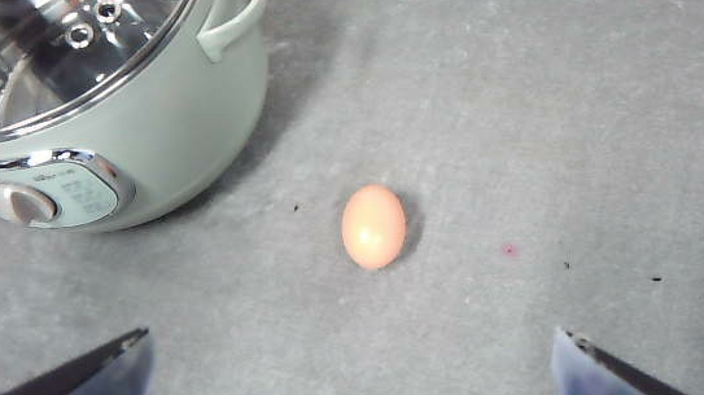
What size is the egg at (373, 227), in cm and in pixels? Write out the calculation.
Physical span ≈ 5.7 cm
Endpoints: (373, 184), (373, 268)
Span in the image = 268 - 184 = 84 px
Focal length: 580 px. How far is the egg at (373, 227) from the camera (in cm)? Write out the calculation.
Distance from the camera = focal length · physical span / span in the image = 580 · 5.7 / 84 = 39.4 cm
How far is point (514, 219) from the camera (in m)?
0.396
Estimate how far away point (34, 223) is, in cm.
38.6
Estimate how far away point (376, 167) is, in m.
0.436
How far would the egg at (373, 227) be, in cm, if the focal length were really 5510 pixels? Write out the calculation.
Distance from the camera = focal length · physical span / span in the image = 5510 · 5.7 / 84 = 373.9 cm
